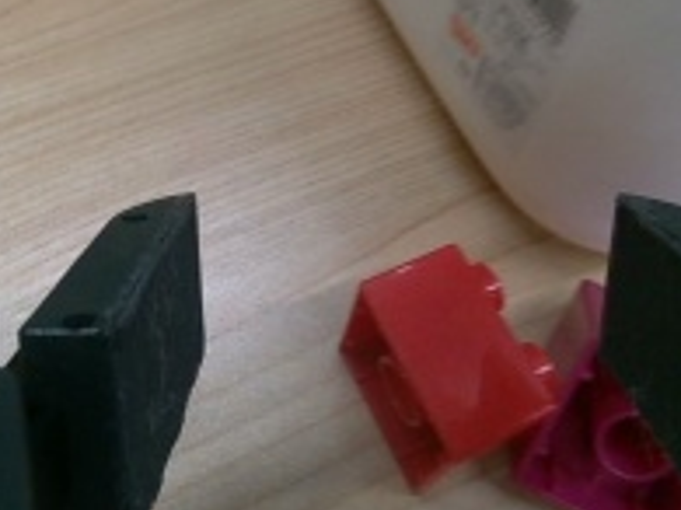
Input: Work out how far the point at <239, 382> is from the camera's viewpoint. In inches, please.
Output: About 5.7 inches.
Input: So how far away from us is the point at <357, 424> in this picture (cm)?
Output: Maybe 14.5 centimeters.
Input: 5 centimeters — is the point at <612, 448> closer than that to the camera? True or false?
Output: False
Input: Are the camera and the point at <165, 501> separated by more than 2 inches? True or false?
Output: True
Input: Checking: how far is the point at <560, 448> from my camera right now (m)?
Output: Looks like 0.138 meters.
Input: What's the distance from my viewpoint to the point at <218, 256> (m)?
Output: 0.156 meters.
